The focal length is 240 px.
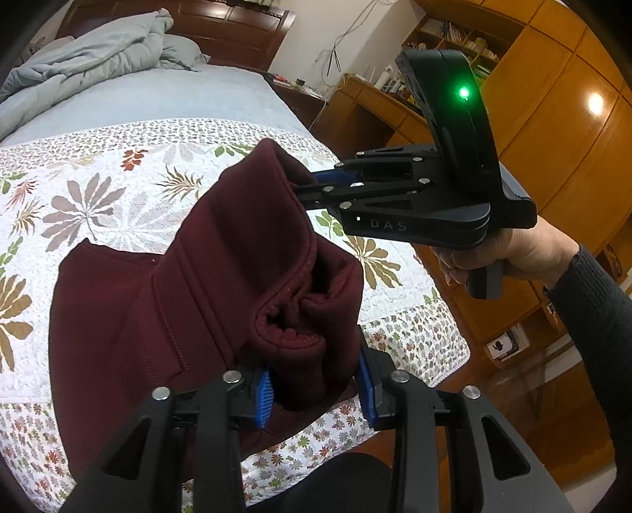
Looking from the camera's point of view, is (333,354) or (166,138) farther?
(166,138)

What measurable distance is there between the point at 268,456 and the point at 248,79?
156.3 centimetres

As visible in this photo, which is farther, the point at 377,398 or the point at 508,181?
the point at 508,181

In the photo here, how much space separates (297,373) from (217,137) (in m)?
0.58

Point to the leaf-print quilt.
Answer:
(98, 197)

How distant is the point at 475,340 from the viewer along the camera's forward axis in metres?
1.19

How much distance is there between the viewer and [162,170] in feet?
1.13

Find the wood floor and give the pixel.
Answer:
[513, 414]

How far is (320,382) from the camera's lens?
0.09 metres

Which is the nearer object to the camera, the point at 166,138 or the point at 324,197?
the point at 324,197

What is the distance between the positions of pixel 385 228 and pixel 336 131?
2107 mm

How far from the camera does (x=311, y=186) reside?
0.17 metres

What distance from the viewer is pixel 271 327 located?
0.279ft

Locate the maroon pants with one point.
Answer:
(166, 315)

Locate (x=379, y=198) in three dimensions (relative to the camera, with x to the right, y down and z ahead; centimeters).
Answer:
(3.7, -4.0, 13.3)

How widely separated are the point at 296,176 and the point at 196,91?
89.1 cm

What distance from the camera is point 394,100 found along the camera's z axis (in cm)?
139.7

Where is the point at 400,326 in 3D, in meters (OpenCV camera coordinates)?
(0.136, 0.091, 0.362)

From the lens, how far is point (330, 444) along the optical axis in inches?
8.54

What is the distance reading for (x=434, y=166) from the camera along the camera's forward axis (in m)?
0.14
